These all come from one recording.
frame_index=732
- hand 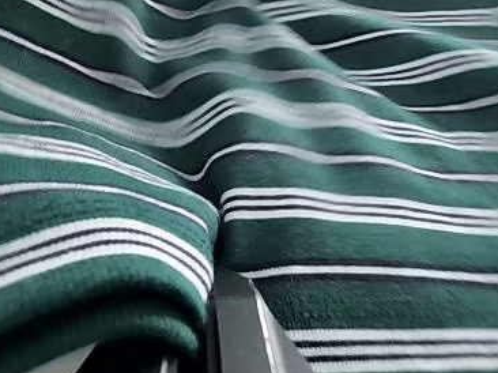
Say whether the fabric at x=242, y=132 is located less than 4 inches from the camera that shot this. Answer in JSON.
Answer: {"value": false}
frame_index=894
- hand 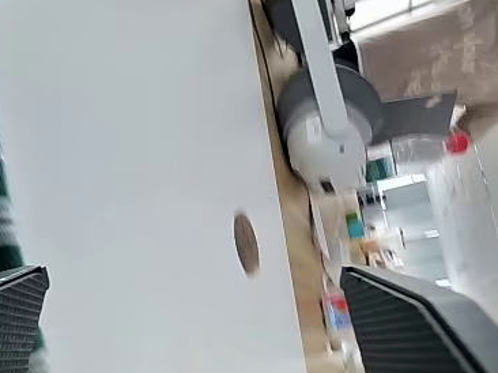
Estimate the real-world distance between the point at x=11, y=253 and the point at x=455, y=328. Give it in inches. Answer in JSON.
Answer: {"value_in": 3.9}
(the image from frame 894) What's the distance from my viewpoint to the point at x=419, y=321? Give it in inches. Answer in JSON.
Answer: {"value_in": 2.7}
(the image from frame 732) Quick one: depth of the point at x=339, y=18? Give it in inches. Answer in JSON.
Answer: {"value_in": 7.5}
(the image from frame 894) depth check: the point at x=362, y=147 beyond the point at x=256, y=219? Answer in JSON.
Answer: {"value": true}
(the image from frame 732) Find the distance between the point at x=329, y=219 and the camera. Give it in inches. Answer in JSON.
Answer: {"value_in": 4.4}
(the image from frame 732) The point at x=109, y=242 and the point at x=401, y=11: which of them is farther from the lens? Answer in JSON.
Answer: {"value": "point at x=401, y=11"}
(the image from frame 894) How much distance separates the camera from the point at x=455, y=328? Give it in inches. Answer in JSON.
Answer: {"value_in": 2.5}
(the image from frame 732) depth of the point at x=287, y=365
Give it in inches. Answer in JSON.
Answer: {"value_in": 2.4}
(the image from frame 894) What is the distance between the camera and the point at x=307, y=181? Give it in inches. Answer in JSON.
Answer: {"value_in": 20.8}
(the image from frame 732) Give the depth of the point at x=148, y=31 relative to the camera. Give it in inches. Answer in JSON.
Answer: {"value_in": 6.6}
